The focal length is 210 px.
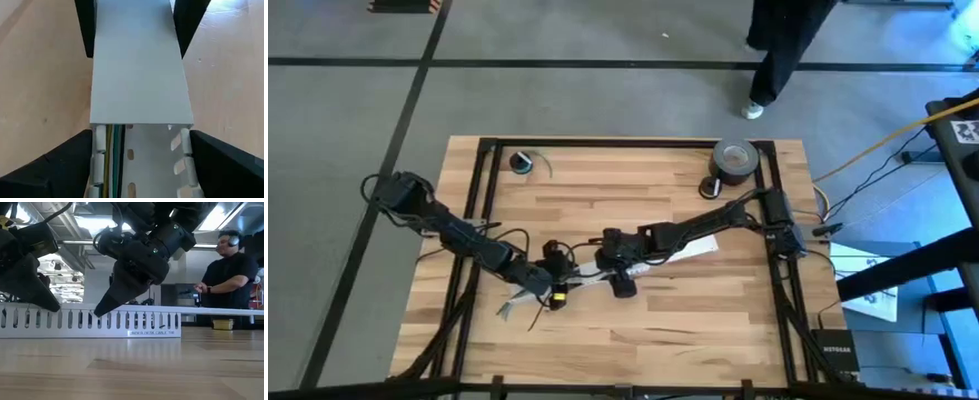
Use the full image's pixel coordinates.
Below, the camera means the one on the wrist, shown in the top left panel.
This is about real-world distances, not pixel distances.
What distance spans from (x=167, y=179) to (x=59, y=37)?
5.78 inches

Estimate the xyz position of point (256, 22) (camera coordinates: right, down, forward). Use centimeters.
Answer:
(12.9, -8.0, 23.0)

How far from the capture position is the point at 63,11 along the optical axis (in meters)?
0.20

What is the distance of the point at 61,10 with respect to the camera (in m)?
0.20

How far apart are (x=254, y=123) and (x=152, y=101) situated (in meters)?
0.11

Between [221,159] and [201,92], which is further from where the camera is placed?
[201,92]

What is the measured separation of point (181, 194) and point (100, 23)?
115 millimetres

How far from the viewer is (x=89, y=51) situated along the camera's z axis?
128 millimetres

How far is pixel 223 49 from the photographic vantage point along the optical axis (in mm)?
204

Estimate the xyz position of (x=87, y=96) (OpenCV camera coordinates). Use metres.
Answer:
(-0.034, -0.001, 0.160)

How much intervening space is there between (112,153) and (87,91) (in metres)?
0.07

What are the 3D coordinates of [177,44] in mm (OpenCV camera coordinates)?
(25, -30, 122)

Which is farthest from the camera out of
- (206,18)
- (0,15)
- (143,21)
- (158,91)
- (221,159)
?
(206,18)

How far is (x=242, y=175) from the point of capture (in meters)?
0.07

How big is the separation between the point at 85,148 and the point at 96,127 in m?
0.01

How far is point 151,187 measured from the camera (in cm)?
13.0

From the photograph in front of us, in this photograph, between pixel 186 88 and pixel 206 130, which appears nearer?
pixel 186 88

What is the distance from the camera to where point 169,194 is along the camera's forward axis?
129mm

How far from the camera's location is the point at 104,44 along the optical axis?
4.63 inches

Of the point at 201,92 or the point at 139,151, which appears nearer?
the point at 139,151

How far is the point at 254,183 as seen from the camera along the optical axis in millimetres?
63

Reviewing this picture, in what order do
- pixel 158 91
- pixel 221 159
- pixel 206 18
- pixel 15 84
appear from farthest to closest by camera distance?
pixel 206 18
pixel 15 84
pixel 158 91
pixel 221 159

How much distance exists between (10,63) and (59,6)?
79mm
